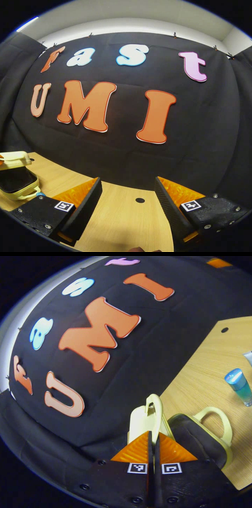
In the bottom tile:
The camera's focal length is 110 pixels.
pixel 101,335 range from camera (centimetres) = 55
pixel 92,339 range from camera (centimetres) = 56
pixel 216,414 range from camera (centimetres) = 27
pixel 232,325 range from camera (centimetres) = 36
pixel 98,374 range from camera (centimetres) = 64
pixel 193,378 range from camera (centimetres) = 50
